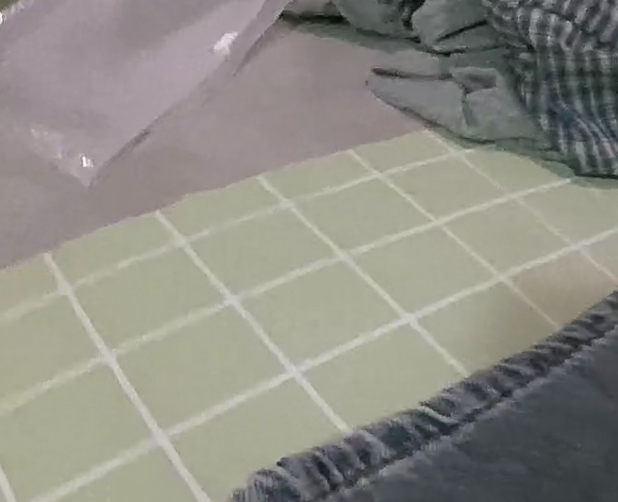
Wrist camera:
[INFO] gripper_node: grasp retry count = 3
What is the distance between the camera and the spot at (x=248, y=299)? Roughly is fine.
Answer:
24 centimetres
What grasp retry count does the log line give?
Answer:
The log line gives a grasp retry count of 3.
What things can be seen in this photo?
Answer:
Clear plastic, a checked garment, a green gridded surface and dark blue fabric
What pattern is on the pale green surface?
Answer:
It has a grid of white lines.
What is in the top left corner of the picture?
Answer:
It is a shiny, see-through piece of plastic that looks like a bag or sheet.
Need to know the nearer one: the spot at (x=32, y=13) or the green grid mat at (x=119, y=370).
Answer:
The green grid mat at (x=119, y=370)
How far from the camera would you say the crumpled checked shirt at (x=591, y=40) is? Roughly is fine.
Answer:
32 centimetres
